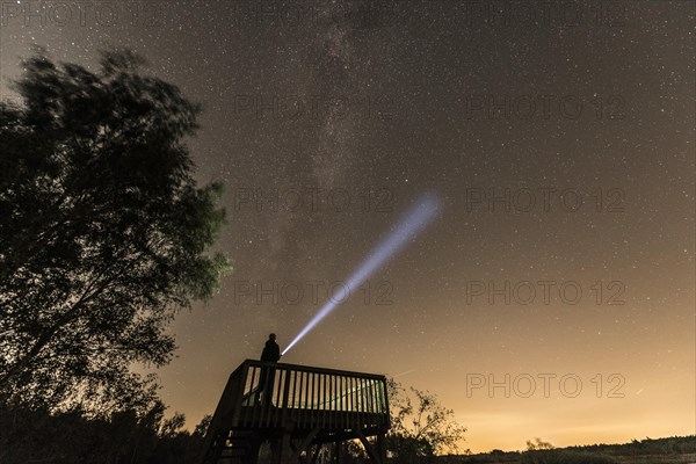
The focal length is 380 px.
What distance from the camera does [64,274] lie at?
11.4 metres

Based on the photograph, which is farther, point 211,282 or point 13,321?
point 211,282

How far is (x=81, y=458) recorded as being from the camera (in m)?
36.6

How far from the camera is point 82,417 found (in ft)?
60.3

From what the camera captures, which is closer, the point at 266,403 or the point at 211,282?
the point at 266,403

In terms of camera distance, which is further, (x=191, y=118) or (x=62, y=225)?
(x=191, y=118)

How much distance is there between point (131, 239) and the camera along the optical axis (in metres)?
12.8

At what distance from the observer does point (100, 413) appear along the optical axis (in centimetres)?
1797

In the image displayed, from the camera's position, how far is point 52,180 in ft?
35.4

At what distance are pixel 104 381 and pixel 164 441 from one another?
7075cm

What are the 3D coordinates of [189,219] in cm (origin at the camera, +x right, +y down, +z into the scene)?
(-604, -46, 1439)

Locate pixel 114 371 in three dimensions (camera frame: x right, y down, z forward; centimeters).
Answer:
(-786, 470, 1269)

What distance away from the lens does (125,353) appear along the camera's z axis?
12.9 meters

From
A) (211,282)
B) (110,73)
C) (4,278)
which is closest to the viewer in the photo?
(4,278)

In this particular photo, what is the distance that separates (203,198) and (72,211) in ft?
16.0

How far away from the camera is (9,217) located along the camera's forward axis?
32.0ft

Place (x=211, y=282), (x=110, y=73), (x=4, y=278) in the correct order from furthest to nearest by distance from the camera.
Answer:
(x=211, y=282)
(x=110, y=73)
(x=4, y=278)

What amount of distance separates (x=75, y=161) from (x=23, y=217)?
2195mm

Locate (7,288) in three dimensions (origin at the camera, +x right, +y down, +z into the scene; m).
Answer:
(-8.99, 1.49, 9.96)

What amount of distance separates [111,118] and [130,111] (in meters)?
0.71

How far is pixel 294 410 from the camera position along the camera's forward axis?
10227 mm

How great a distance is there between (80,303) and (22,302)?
171 centimetres

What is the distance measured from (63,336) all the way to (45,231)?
336 cm
